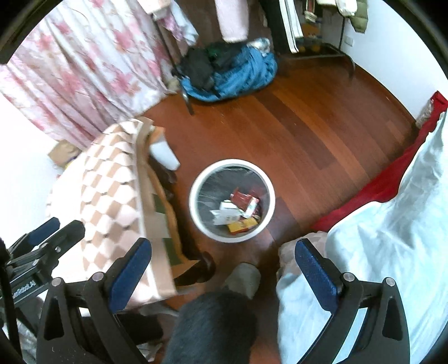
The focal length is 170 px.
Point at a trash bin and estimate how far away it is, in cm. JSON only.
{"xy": [213, 186], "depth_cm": 58.1}
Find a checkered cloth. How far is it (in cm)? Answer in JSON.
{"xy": [125, 205], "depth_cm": 36.3}
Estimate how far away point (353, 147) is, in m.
0.710
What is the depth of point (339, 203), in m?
0.648
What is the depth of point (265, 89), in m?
0.951
